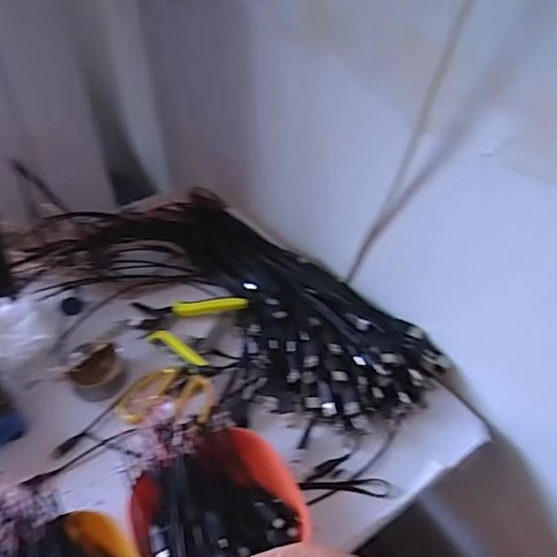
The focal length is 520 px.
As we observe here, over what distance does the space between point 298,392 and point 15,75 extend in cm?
52.2

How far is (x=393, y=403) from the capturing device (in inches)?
20.73

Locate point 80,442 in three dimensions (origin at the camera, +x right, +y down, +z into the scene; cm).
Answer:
(-19.7, 16.3, 51.7)

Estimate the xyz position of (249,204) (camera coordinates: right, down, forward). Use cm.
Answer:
(-4.3, -11.0, 77.5)

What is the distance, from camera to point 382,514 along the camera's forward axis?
0.468 m

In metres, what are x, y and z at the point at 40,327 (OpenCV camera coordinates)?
(-0.265, 0.054, 0.580)

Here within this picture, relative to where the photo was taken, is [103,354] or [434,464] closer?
[434,464]

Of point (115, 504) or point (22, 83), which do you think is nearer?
point (115, 504)

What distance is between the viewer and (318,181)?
23.58 inches

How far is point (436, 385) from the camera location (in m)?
0.553

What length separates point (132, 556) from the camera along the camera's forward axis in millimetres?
416

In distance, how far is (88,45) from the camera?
3.154ft

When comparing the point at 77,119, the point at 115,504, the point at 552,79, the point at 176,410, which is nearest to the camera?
the point at 552,79

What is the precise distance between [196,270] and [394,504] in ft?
1.195

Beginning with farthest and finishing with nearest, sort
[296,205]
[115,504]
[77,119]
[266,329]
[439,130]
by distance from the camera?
[77,119] > [296,205] > [266,329] > [115,504] > [439,130]

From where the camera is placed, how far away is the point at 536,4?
0.320 metres

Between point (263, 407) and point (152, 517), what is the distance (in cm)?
15.2

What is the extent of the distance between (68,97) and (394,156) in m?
0.513

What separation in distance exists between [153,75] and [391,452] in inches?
27.60

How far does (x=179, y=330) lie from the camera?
615mm

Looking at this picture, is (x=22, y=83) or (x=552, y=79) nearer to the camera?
(x=552, y=79)

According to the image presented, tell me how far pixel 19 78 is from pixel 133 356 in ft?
1.265

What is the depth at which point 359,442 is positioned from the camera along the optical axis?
501mm
